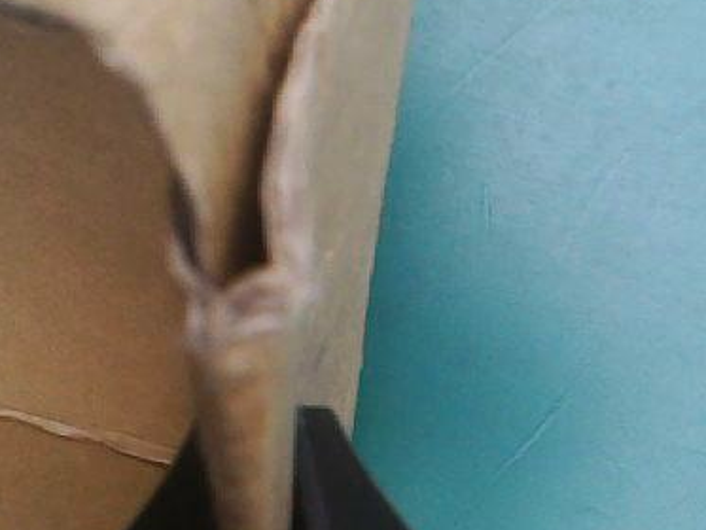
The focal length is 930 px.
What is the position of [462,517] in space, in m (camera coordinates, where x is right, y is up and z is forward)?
(0.028, -0.065, 0.247)

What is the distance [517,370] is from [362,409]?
0.135ft

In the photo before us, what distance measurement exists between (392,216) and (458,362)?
0.041m

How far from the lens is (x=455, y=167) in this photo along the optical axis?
0.247 metres

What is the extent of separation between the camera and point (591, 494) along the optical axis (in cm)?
24.2

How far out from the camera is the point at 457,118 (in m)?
0.247

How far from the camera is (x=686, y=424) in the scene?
23.9 centimetres

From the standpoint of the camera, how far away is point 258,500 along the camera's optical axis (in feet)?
0.307

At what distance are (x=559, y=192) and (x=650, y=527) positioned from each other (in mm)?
84

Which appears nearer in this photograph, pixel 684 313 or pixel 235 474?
pixel 235 474

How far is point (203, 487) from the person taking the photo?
9.6cm

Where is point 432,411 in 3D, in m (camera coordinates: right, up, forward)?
(0.020, -0.038, 0.247)

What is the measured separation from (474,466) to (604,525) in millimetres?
33

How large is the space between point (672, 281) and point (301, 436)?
0.155 m

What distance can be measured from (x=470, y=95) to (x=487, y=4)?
2.4cm

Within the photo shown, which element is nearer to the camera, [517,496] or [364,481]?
[364,481]

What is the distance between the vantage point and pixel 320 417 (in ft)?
0.382

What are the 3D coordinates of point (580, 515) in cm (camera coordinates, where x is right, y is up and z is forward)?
(5.6, -6.2, 24.3)

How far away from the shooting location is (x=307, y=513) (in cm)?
9.3

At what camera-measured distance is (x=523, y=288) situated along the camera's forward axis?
244 mm
